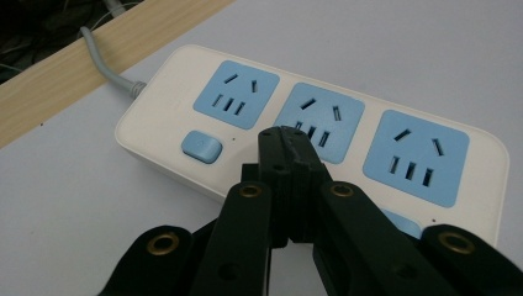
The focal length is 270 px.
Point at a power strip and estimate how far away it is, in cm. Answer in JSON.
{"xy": [334, 147], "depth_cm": 11.3}
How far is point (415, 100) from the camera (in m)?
0.15
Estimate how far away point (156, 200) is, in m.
0.14
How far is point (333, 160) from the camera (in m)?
0.11
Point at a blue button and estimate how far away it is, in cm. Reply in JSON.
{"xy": [202, 148], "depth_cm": 11.9}
